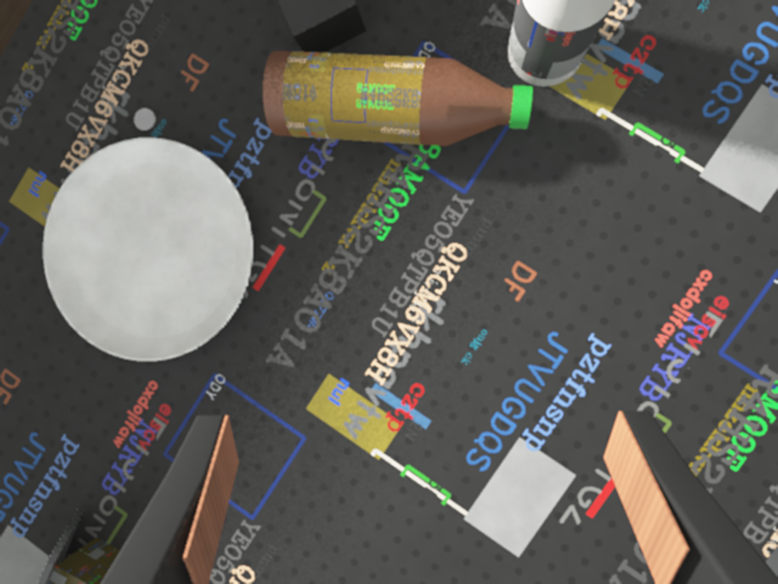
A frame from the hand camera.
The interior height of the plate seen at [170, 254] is 1.3 cm.
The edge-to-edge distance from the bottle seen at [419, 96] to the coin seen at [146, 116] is 11.8 cm.
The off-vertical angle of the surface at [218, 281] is 90°.
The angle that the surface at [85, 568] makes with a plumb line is 0°.
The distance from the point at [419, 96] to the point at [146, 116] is 24.9 cm.
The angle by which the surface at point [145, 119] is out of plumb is 90°.
